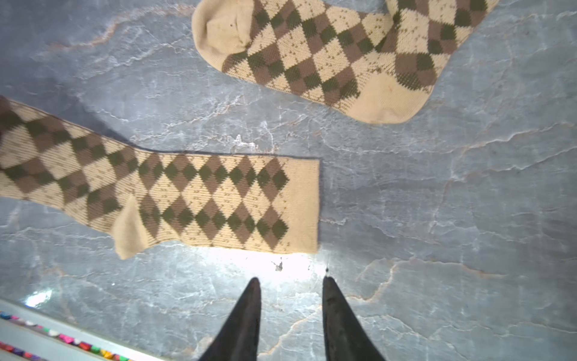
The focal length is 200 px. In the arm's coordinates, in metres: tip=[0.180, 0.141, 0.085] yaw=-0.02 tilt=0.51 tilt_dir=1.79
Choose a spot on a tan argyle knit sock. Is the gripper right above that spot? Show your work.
Tan argyle knit sock: pixel (243, 202)
Going straight down, the gripper lands at: (302, 244)
Offset right in the image ≈ -0.051 m
Offset up in the image ≈ 0.032 m
Image right, in the arm's axes = (cos(yaw), sin(yaw)) = (cos(-0.02), sin(-0.02)) = (1.000, -0.020)
Image up, in the arm's axes = (-sin(yaw), cos(yaw)) = (0.020, 1.000)
Move = offset right × image right + offset up × image up = -0.051 × (1.000, -0.020) + 0.032 × (0.020, 1.000) = (-0.050, 0.033) m
New position = tip + move = (0.180, 0.141) + (-0.050, 0.033) = (0.130, 0.174) m
Length of the move = √((-0.050)² + 0.033²) = 0.060 m
Lined up (within 0.02 m)? 0.060 ≥ 0.02, so no
